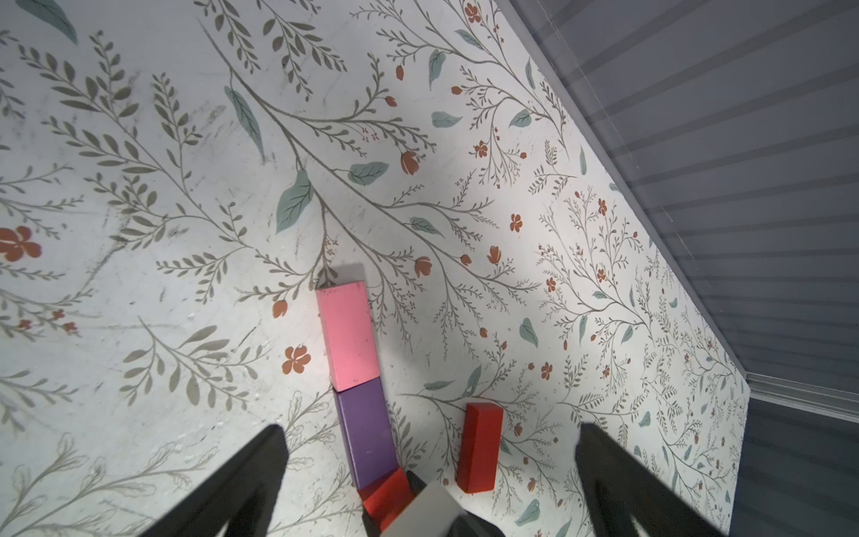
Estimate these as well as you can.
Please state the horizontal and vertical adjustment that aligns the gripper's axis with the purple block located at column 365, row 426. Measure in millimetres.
Move 40 millimetres to the left and 81 millimetres down.
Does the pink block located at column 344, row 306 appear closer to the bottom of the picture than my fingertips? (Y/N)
N.
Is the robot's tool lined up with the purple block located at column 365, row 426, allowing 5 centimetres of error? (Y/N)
N.
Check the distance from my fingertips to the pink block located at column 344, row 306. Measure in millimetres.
Looks like 109 millimetres.
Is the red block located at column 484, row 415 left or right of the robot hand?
Should be right.
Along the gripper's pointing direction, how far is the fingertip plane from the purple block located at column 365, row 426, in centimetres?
Something like 6.5 centimetres.
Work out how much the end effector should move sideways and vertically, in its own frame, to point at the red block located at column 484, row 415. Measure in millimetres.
To center the red block located at column 484, row 415 on the tool axis, the gripper moves 45 millimetres to the right and 118 millimetres down.
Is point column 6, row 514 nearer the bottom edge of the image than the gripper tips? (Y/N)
Y.
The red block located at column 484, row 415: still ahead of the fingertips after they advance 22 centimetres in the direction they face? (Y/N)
N.
